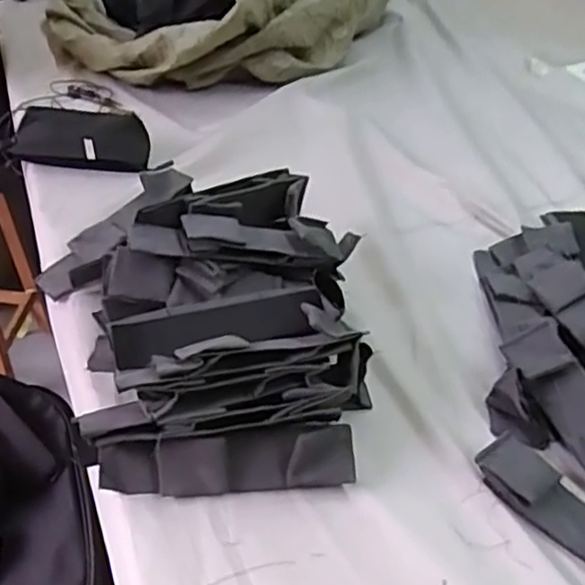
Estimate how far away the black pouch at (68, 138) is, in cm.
90.2
